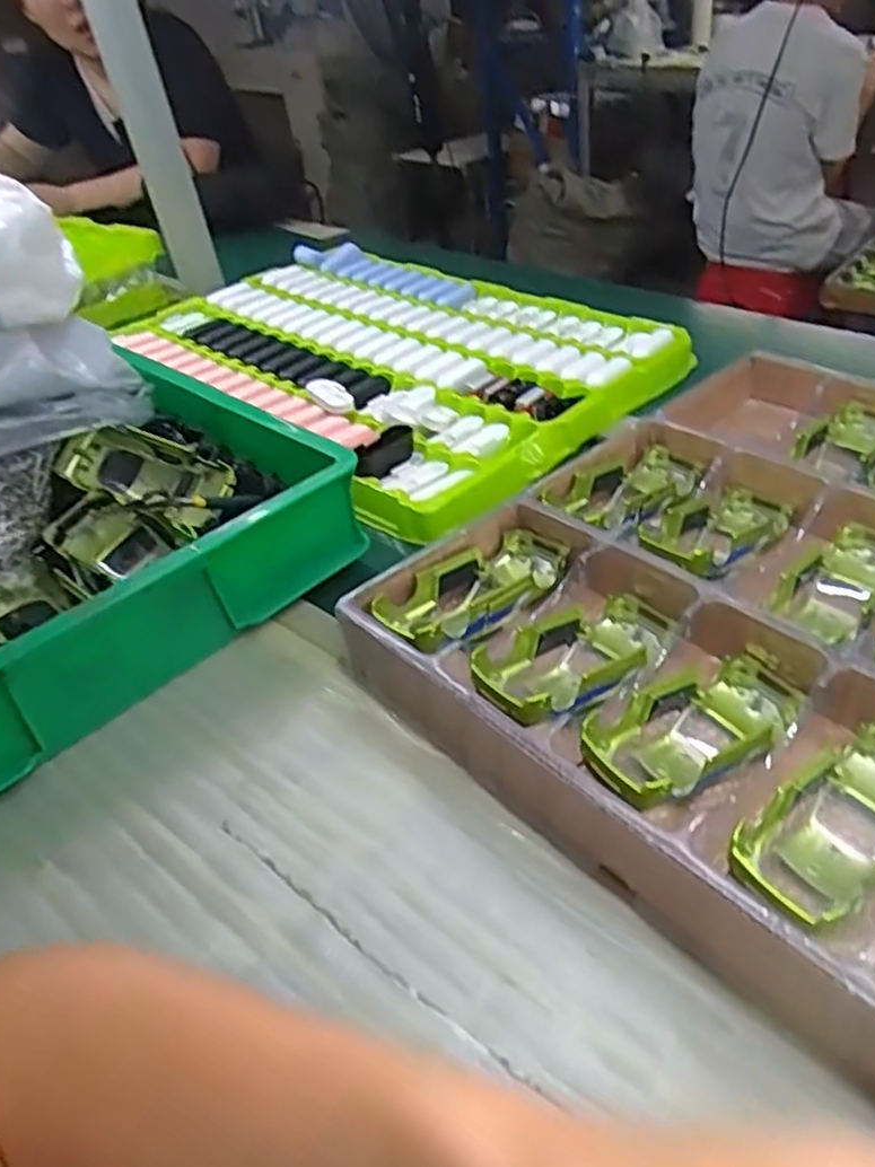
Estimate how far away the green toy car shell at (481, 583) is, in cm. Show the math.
Endpoints: (393, 632), (566, 545)
True size ≈ 12.2 cm
Size in pixels = sqrt((566 - 393)^2 + (632 - 545)^2) = 194 px
Focal length ≈ 760 px
Distance = focal length * true size / size in pixels = 760 * 12.2 / 194 = 47.8 cm
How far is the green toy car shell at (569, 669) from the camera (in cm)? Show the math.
Endpoints: (485, 696), (660, 615)
True size ≈ 10.9 cm
Size in pixels = sqrt((660 - 485)^2 + (696 - 615)^2) = 193 px
Distance = focal length * true size / size in pixels = 760 * 10.9 / 193 = 42.9 cm
